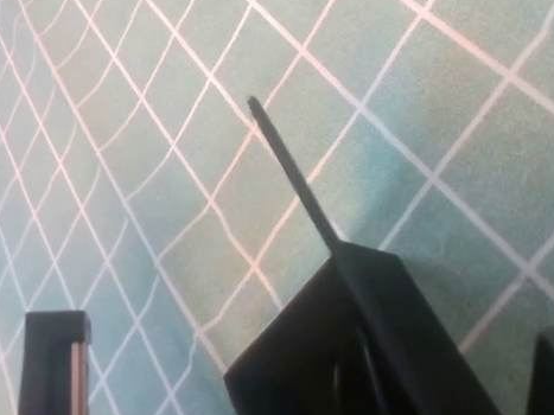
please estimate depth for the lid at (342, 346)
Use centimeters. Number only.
23.0

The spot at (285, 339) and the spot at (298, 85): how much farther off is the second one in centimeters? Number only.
10.4

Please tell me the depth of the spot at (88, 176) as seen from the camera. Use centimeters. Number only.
48.3

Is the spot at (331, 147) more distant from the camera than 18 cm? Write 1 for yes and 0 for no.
1

